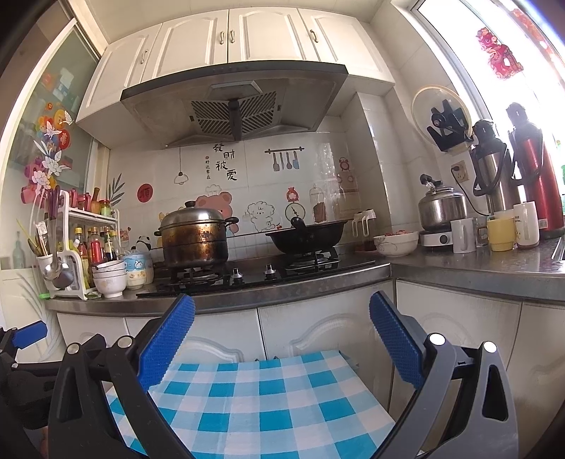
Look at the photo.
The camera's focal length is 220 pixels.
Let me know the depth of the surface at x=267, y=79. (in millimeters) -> That's 663 millimeters.
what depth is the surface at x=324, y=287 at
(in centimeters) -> Estimated at 54.0 centimeters.
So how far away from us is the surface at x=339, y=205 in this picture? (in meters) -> Looks like 1.142 meters.
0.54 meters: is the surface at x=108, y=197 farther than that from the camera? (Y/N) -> Y
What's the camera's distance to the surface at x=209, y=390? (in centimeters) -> 37.9 centimeters, roughly.
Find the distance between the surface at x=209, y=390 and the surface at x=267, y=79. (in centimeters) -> I get 98.1 centimeters.
